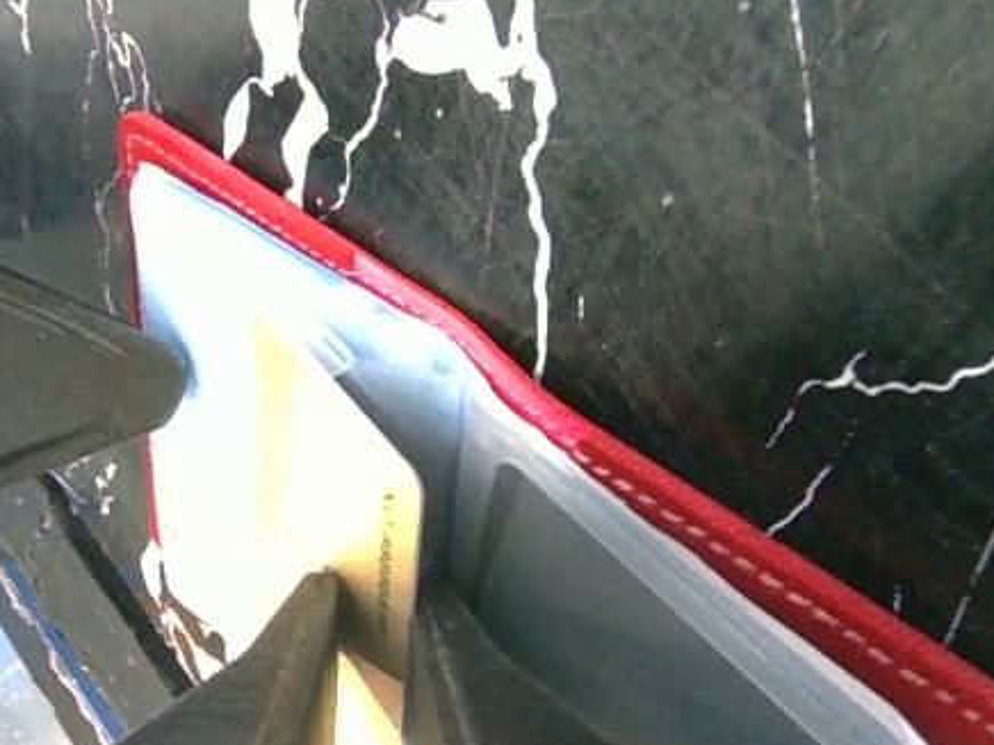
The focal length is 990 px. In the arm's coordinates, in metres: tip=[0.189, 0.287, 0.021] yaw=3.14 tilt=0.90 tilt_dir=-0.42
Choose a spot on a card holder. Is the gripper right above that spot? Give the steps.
Card holder: pixel (721, 657)
Spot straight below the gripper: (372, 587)
Error right in the image ≈ 0.053 m
Error up in the image ≈ 0.018 m (measured in the arm's xy plane; from this camera angle, the point appears below the landing spot)
Image right, in the arm's axes = (cos(yaw), sin(yaw)) = (cos(3.14), sin(3.14)) = (-1.000, 0.002)
Image up, in the arm's axes = (-sin(yaw), cos(yaw)) = (-0.002, -1.000)
Move = error right * image right + error up * image up = 0.053 * (-1.000, 0.002) + 0.018 * (-0.002, -1.000) = (-0.053, -0.018) m
Goal = tip + move = (0.189, 0.287) + (-0.053, -0.018) = (0.136, 0.269) m
Distance to move = sqrt((-0.053)^2 + (-0.018)^2) = 0.056 m
Lined up (within 0.02 m)? 0.056 >= 0.02, so no
